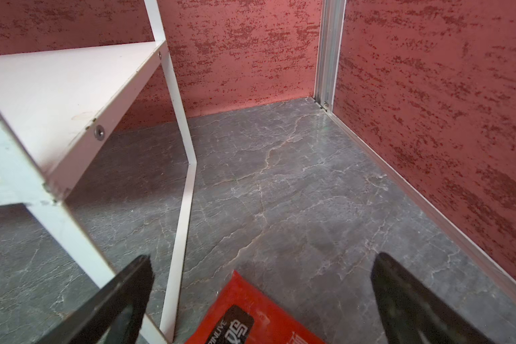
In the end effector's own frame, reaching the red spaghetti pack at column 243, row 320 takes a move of 0.009 meters to the left, 0.084 meters down and 0.024 meters forward.
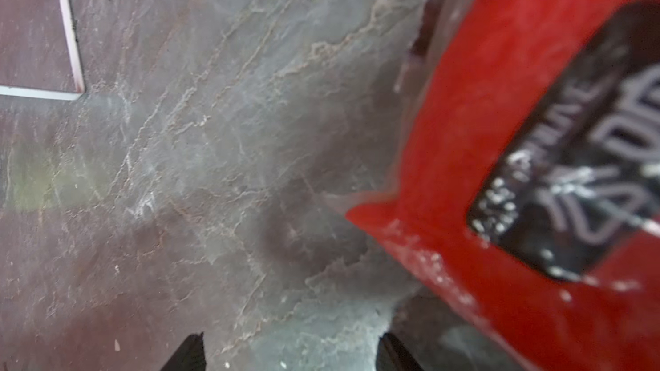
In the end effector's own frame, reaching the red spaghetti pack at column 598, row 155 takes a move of 0.048 meters to the right, 0.071 meters up and 0.020 meters back.
